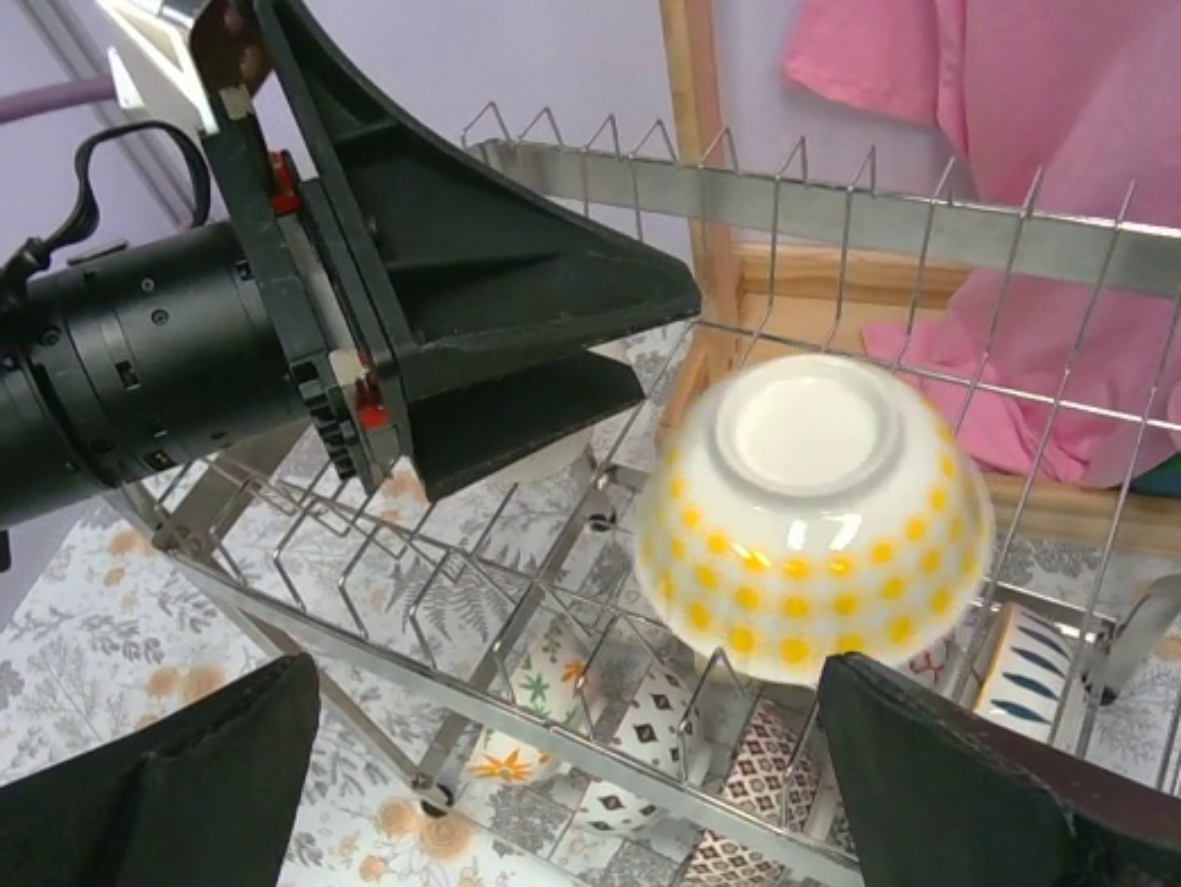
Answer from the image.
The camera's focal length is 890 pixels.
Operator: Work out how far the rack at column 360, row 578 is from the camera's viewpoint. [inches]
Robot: Close to 30.1 inches.
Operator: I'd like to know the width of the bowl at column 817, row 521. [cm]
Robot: I'd put it at 10.0 centimetres.
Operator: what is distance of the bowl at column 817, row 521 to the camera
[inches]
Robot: Around 9.7 inches.
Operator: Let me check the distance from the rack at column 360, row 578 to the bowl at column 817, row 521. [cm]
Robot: Estimated: 57.6 centimetres.
